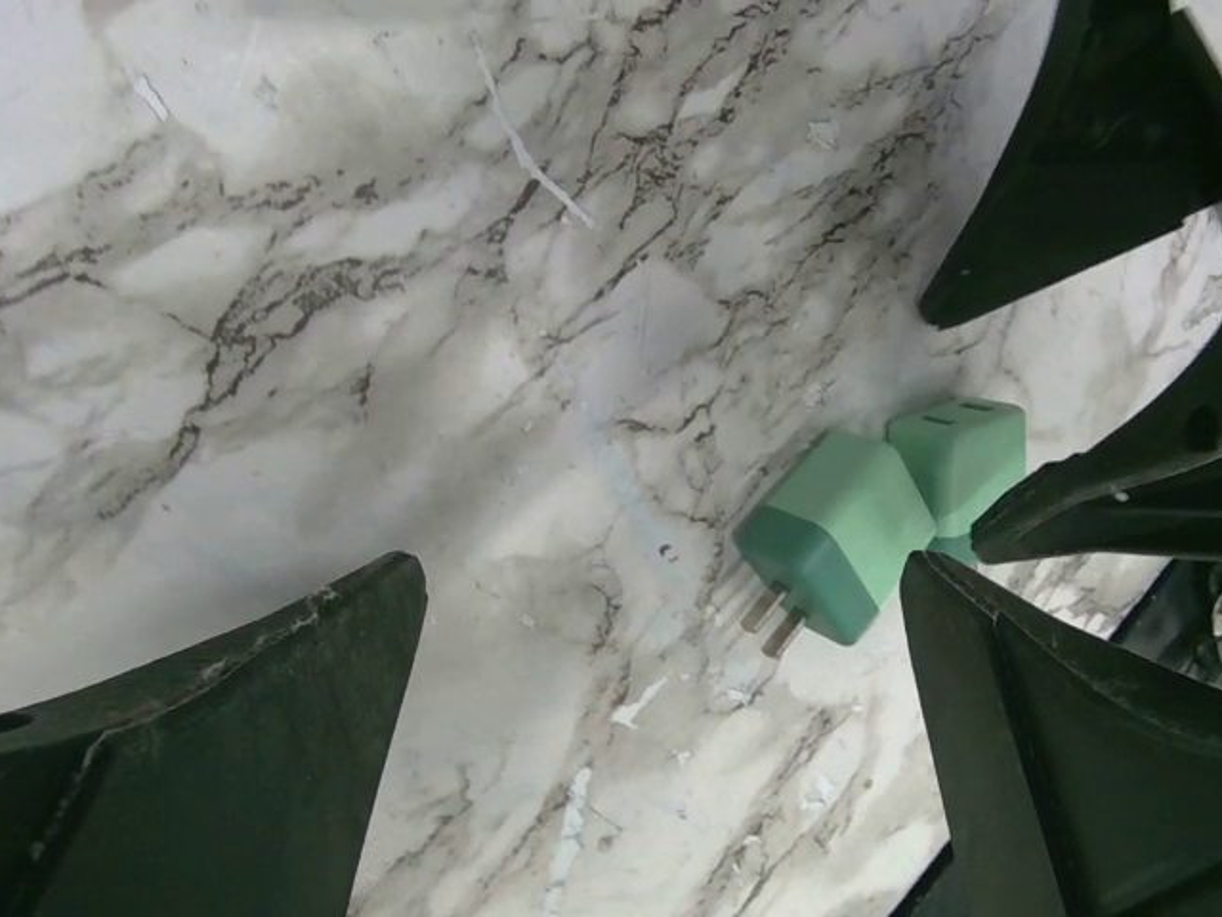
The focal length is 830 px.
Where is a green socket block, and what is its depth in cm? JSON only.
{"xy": [837, 526], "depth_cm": 21.3}
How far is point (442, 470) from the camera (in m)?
0.174
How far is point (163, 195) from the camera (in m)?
0.135
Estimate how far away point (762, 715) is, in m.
0.253
